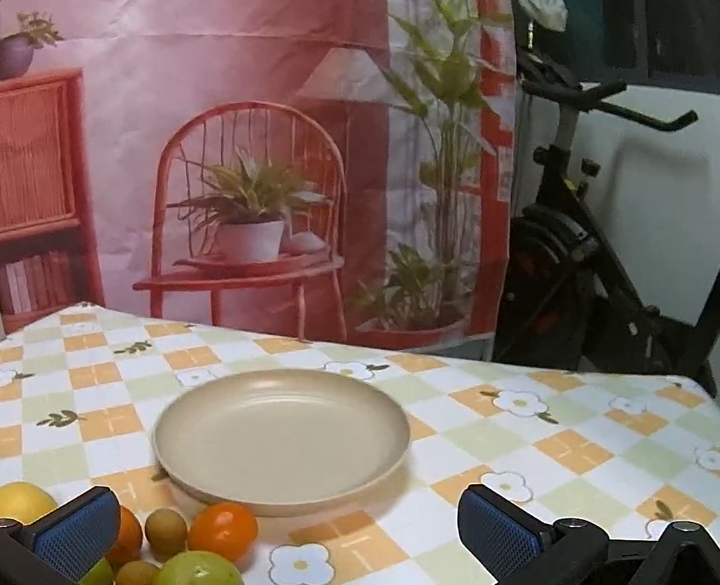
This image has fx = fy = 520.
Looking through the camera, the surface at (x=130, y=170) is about 89.6cm away.
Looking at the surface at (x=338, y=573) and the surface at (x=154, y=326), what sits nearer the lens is the surface at (x=338, y=573).
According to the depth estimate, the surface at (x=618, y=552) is 7.6cm from the camera.
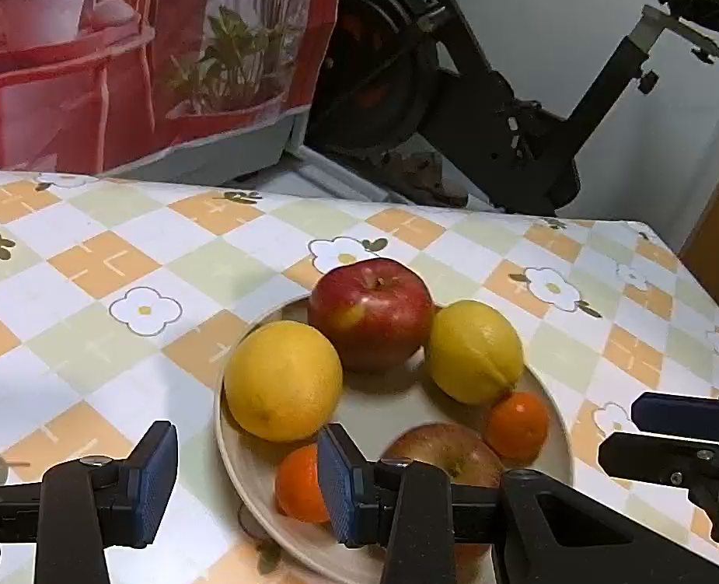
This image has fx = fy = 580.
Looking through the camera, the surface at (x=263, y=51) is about 109.7cm away.
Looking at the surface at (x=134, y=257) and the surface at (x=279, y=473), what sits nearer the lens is the surface at (x=279, y=473).
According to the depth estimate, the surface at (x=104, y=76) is 80.6cm from the camera.
